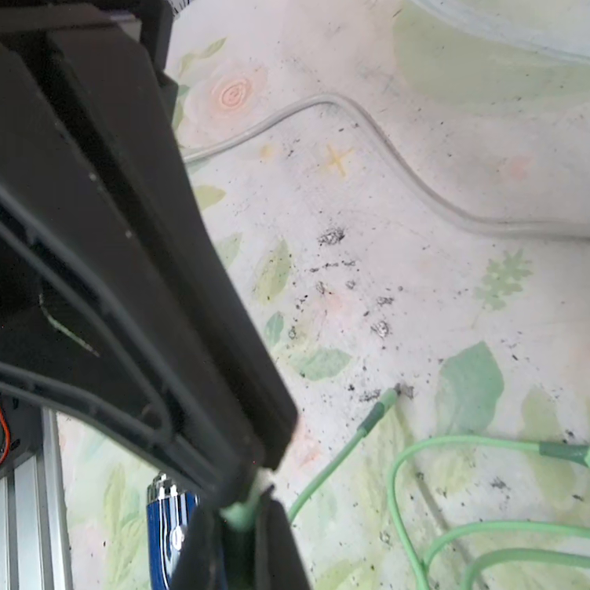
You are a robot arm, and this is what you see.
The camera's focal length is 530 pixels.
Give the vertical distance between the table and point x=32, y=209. Its height is 24.4 cm.
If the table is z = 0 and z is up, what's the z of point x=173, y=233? Its height is 22.3 cm.
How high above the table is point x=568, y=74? It's 0.0 cm up.
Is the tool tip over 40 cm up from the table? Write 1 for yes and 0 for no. 0
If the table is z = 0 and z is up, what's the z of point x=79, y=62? Its height is 24.2 cm.
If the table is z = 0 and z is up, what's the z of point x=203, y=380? It's 21.8 cm up.
